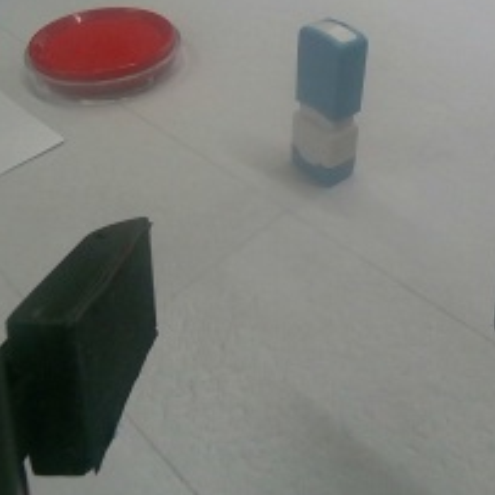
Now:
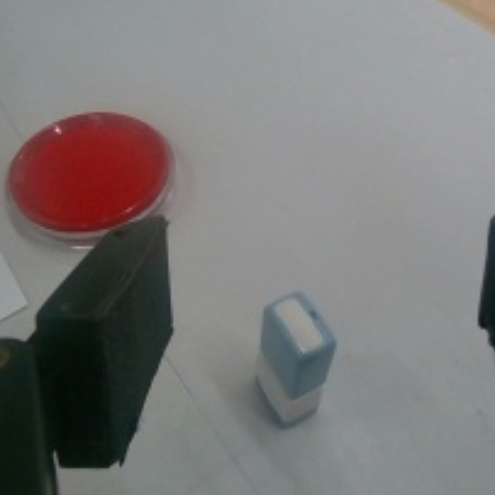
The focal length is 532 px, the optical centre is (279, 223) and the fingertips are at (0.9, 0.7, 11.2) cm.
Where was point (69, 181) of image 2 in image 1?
[86, 50]
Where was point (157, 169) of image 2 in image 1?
[166, 38]
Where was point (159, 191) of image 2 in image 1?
[170, 55]
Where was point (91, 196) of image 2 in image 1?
[109, 57]
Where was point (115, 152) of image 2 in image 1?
[126, 31]
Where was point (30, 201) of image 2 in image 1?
[51, 65]
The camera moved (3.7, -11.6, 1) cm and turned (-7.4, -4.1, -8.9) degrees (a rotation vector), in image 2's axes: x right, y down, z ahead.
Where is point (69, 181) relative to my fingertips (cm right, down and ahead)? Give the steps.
Same point in image 1: (86, 50)
Lens distortion: small
Without the rotation = (86, 50) rotated by (7.4, 4.1, 8.9) degrees = (154, -51)
Shift in y = -51 - 181 = -232 px
Pixels from centre = -51 - 223 = -274 px
Depth = (focal length × move down - pixels from centre × move ahead) / shift = (532 × (-11.6) - (-274) × 1) / (-232) = (-6171.2 - (-274)) / (-232) = -5897.2 / (-232) = 25.4 cm
Right of the camera = (x - centre x) × depth / focal length = (69 - 279) × 25.4 / 532 = -10.0 cm
Down from the camera = (y - centre y) × depth / focal length = (181 - 223) × 25.4 / 532 = -2.0 cm
From the fingertips = (right, down, depth) - fingertips = (-10.0, -2.0, 25.4) - (0.9, 0.7, 11.2) = (-10.9, -2.7, 14.2) cm
Between the fingers? no
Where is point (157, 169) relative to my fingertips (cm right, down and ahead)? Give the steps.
Same point in image 1: (166, 38)
Lens distortion: small
Without the rotation = (166, 38) rotated by (7.4, 4.1, 8.9) degrees = (237, -54)
Shift in y = -54 - 169 = -223 px
Pixels from centre = -54 - 223 = -277 px
Depth = (focal length × move down - pixels from centre × move ahead) / shift = (532 × (-11.6) - (-277) × 1) / (-223) = (-6171.2 - (-277)) / (-223) = -5894.2 / (-223) = 26.4 cm
Right of the camera = (x - centre x) × depth / focal length = (157 - 279) × 26.4 / 532 = -6.1 cm
Down from the camera = (y - centre y) × depth / focal length = (169 - 223) × 26.4 / 532 = -2.7 cm
From the fingertips = (right, down, depth) - fingertips = (-6.1, -2.7, 26.4) - (0.9, 0.7, 11.2) = (-7.0, -3.4, 15.2) cm
Between the fingers? no
